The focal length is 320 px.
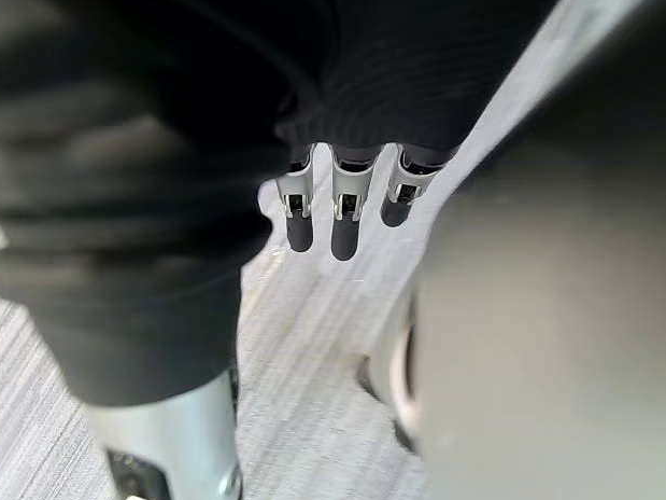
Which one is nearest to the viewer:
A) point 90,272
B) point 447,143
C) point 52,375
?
point 90,272

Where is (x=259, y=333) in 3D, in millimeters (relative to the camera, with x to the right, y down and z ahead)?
(-150, 170, 652)

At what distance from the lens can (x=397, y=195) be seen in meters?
0.15

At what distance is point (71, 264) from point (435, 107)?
0.07 meters

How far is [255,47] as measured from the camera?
0.04 m

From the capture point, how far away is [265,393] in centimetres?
60.3

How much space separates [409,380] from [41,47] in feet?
0.50

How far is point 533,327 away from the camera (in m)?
0.10

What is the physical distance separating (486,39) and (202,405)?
0.07 metres

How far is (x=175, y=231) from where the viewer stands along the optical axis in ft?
0.15

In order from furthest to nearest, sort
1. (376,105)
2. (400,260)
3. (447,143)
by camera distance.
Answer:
(400,260) > (447,143) > (376,105)

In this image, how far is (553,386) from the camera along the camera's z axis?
3.57 inches

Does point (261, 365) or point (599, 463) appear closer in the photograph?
point (599, 463)

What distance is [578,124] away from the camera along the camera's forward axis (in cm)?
9.5

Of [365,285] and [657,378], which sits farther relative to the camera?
[365,285]

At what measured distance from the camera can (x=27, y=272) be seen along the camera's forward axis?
0.04 meters

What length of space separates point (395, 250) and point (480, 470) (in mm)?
511

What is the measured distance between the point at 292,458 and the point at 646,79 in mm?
633

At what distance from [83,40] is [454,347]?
0.405ft

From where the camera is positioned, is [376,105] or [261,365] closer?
[376,105]

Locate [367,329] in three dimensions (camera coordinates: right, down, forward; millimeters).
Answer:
(61, 141, 580)

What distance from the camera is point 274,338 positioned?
0.64 metres

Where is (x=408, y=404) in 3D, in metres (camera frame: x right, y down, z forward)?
(0.033, 0.067, 0.141)
